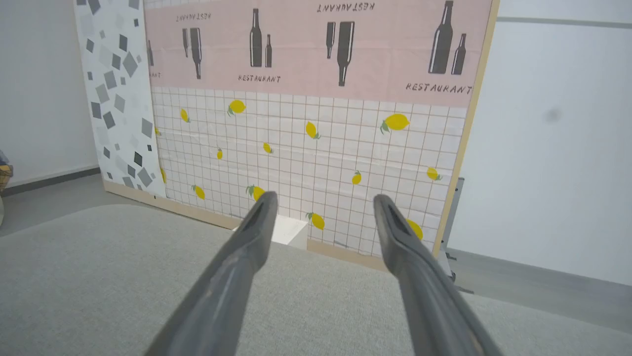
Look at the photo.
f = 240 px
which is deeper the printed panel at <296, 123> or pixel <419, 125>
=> the printed panel at <296, 123>
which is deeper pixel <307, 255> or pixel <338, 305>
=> pixel <307, 255>
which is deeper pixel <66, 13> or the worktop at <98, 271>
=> pixel <66, 13>
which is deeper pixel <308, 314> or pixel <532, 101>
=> pixel <532, 101>
